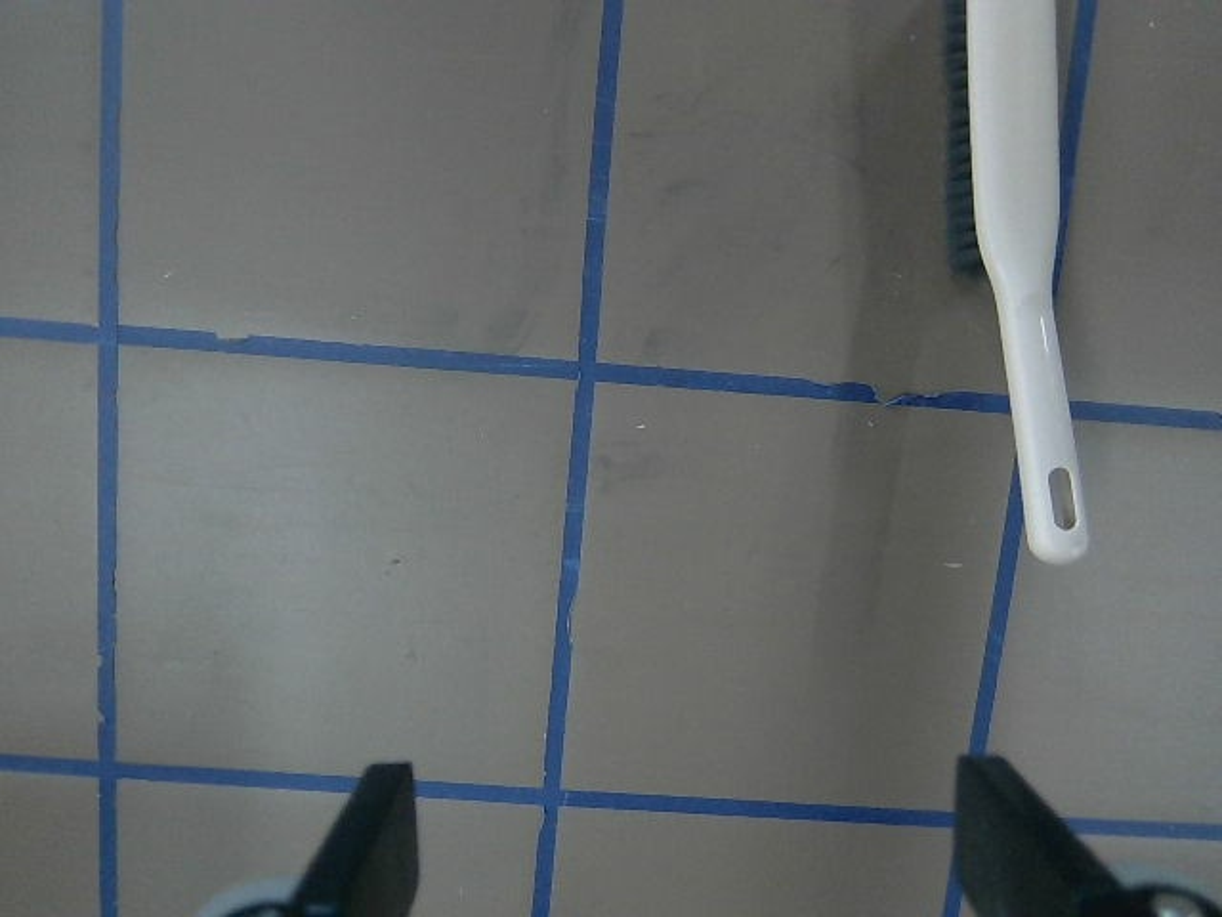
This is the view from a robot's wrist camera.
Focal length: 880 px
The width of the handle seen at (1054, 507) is 24 mm.
